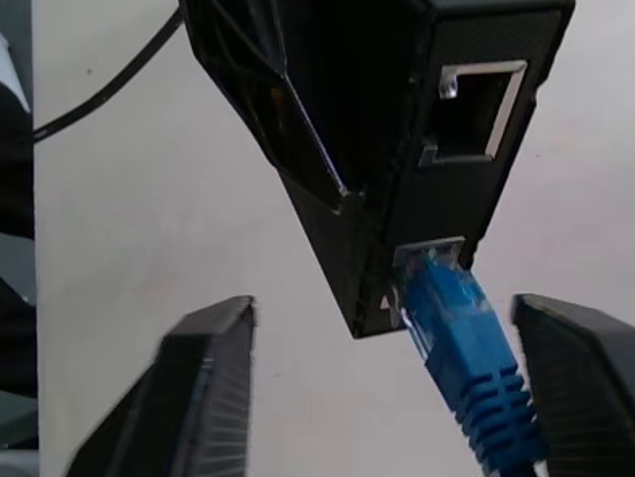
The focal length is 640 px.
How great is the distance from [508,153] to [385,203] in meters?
0.018

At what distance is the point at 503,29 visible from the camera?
0.076 m

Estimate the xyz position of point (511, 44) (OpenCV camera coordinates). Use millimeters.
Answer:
(23, -23, 77)

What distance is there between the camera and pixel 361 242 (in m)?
0.101

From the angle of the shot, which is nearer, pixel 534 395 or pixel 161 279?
pixel 534 395

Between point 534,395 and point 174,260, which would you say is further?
point 174,260

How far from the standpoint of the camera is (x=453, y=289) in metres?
0.095

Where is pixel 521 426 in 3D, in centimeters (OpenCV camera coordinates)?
(2.9, 2.6, 8.7)

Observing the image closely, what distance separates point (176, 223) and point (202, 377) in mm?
214

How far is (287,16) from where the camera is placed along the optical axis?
92mm

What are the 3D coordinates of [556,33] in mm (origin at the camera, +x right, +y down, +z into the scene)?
(29, -25, 78)

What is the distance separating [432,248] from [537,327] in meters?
0.020

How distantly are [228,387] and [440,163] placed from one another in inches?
1.62

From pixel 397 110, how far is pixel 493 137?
0.047ft

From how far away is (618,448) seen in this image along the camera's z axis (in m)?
0.064

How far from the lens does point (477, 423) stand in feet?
0.292

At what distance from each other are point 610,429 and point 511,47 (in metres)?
0.046

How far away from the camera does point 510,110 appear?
0.084 meters

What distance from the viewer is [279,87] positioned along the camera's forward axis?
94 mm

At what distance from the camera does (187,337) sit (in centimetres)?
7.7

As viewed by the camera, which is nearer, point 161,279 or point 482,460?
point 482,460
